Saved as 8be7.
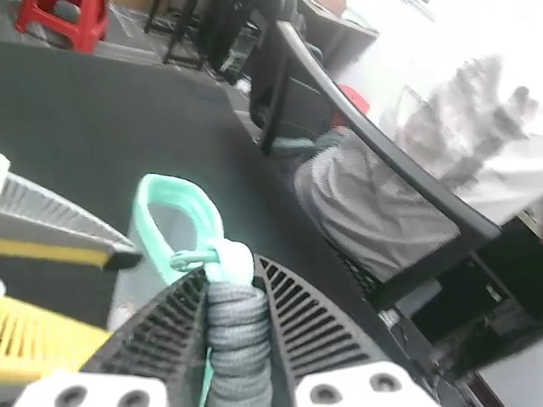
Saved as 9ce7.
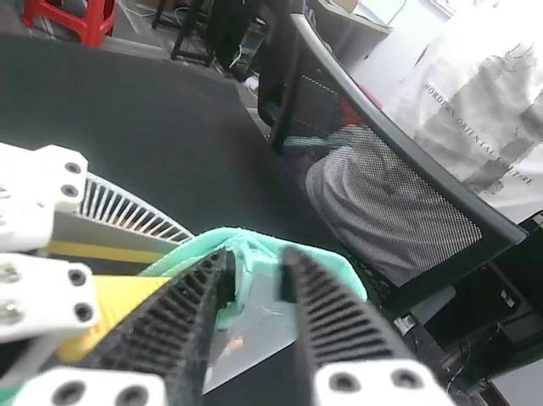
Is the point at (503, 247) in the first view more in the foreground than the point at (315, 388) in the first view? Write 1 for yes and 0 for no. 0
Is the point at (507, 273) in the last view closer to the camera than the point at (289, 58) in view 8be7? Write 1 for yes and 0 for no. 0
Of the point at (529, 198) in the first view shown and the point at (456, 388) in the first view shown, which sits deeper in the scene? point at (456, 388) in the first view shown
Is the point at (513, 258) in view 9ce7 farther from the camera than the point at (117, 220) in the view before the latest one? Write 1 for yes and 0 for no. 1
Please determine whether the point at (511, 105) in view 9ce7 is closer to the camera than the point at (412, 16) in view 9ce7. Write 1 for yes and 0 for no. 1
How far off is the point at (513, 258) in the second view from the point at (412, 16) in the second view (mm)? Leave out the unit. 1103
